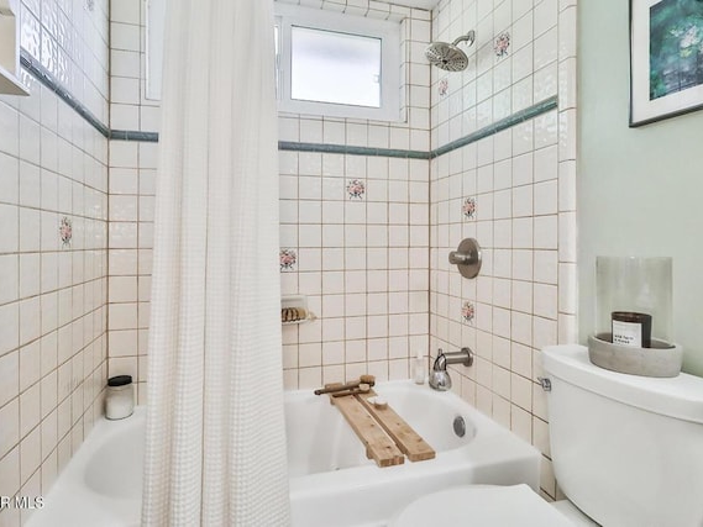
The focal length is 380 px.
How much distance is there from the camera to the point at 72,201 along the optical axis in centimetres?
121

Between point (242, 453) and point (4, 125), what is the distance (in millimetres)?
910

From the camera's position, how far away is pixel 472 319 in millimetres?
1608

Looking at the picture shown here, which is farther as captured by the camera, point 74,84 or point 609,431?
point 74,84

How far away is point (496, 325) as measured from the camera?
1.46 m

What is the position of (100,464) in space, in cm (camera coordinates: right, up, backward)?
(-86, -69, -128)

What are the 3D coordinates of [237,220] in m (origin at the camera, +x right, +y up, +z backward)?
(-0.27, 0.10, -0.89)

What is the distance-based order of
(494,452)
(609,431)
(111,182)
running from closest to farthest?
(609,431) < (494,452) < (111,182)

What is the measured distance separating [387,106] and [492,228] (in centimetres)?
90

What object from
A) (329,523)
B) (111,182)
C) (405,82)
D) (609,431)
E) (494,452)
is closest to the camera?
(609,431)

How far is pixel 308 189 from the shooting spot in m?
1.78

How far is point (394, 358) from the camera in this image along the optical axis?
76.1 inches

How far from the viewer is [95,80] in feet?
4.63

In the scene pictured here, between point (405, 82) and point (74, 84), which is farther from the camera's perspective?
point (405, 82)

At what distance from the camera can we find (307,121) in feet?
5.82

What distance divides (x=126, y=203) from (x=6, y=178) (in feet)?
2.51

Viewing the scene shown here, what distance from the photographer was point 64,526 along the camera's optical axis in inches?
35.8

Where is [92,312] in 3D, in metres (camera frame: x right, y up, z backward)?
(-0.96, -0.18, -1.38)

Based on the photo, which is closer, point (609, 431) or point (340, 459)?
point (609, 431)

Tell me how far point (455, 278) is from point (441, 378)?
0.45 meters

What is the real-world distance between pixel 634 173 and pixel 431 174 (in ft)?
3.40

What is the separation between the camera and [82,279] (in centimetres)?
129

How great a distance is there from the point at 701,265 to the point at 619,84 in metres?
0.52
